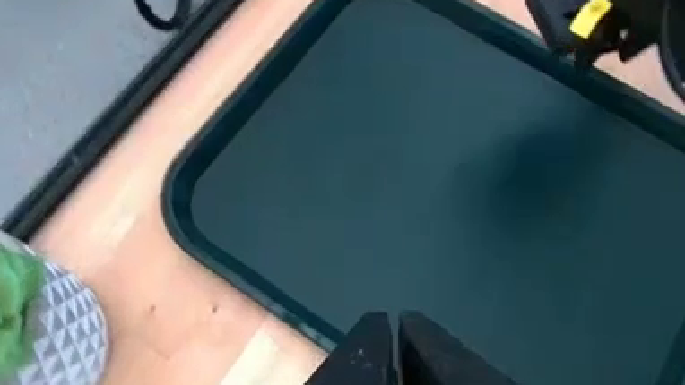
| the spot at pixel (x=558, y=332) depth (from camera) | 46.7 cm. |
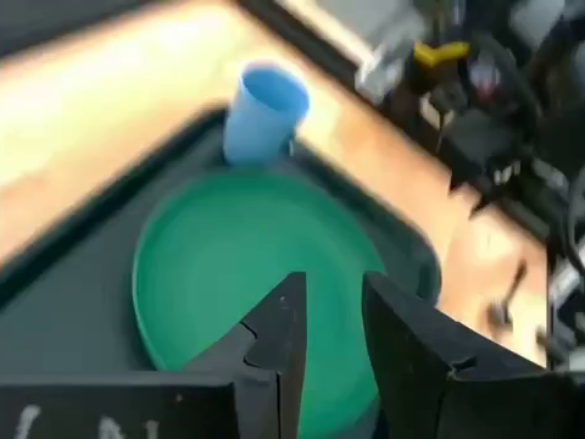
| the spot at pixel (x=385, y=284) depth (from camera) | 9.3 cm. |
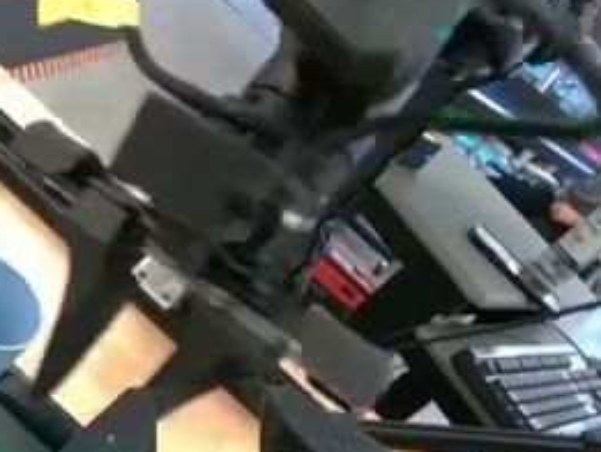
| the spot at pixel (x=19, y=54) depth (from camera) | 269.4 cm. |
